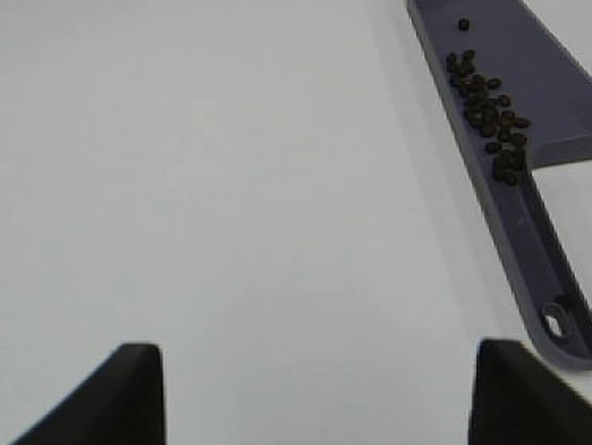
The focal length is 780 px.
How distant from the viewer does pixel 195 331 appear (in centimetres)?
42.5

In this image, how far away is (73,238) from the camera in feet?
1.548

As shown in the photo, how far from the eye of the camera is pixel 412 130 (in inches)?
19.98

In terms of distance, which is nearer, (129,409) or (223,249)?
(129,409)

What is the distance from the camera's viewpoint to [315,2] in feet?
1.974

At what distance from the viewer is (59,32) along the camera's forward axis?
60.1 cm

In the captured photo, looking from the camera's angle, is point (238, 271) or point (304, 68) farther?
point (304, 68)

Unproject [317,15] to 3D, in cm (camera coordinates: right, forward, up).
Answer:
(1.6, 59.2, 15.9)

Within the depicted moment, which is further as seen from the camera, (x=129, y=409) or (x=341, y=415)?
(x=341, y=415)

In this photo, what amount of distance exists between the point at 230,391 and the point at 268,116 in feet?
0.663

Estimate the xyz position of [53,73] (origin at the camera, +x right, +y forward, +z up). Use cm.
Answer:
(-17.6, 57.0, 10.8)

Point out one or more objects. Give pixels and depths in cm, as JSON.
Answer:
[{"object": "dustpan", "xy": [540, 108], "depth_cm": 51.0}]

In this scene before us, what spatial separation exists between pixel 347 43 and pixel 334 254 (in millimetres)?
191

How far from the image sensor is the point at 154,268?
0.453 m

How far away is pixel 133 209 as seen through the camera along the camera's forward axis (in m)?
0.483

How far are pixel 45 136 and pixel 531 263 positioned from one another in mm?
324

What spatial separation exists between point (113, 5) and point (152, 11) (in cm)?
3.5

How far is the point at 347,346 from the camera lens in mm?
412
